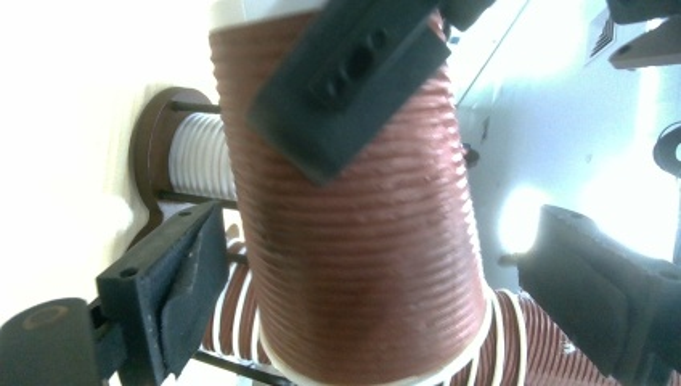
Q: Work out how far the surface at (x=196, y=272) is from the surface at (x=535, y=354). Report lengths in inches.
A: 9.3 inches.
Q: Say how far the surface at (x=302, y=97) is from the surface at (x=312, y=148). Report lengths in inches.
A: 0.4 inches.
Q: The surface at (x=154, y=198) closer than the surface at (x=302, y=97)? True or false?
A: False.
Q: Which is closer: the surface at (x=196, y=272), the surface at (x=535, y=354)?
A: The surface at (x=196, y=272).
Q: Checking: how far is the surface at (x=42, y=208) from my camera right now? Report lengths in inches.
A: 7.1 inches.
Q: From this vantage point, how far off is the surface at (x=143, y=190)? Report lengths in inches.
A: 9.8 inches.
Q: Distance, the surface at (x=143, y=190) to the surface at (x=154, y=198)? Report lengths in inches.
A: 0.4 inches.
Q: Let me know the depth of the surface at (x=312, y=148). Report lengths in inches.
A: 2.7 inches.
